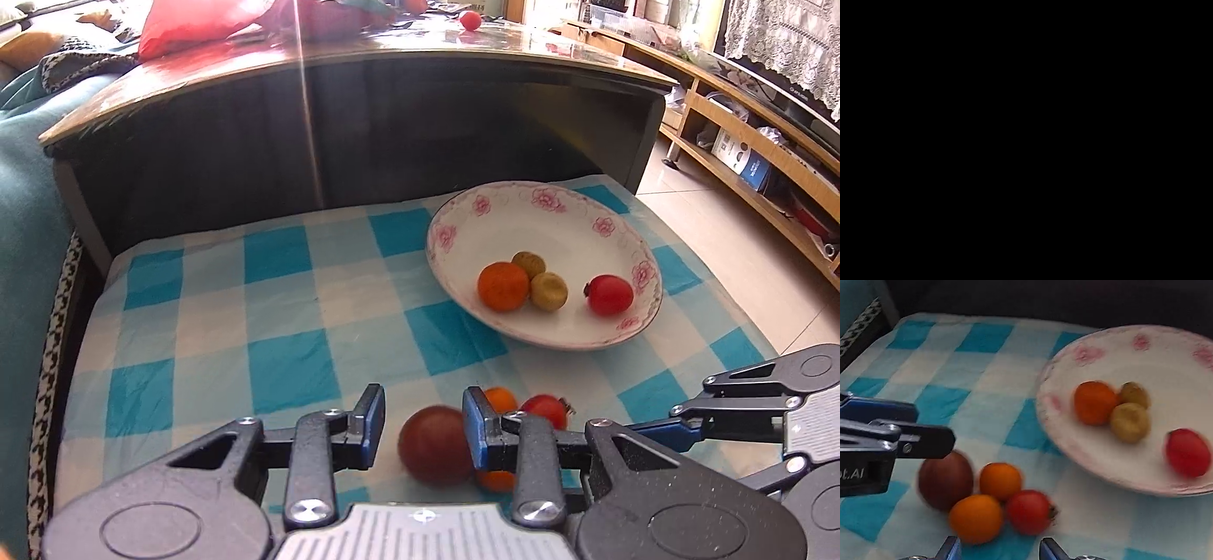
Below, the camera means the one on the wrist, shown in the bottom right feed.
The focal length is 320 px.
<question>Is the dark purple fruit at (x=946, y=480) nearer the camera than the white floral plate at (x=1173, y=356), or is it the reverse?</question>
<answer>dark purple fruit</answer>
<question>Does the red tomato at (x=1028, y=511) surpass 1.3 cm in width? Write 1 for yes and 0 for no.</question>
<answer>1</answer>
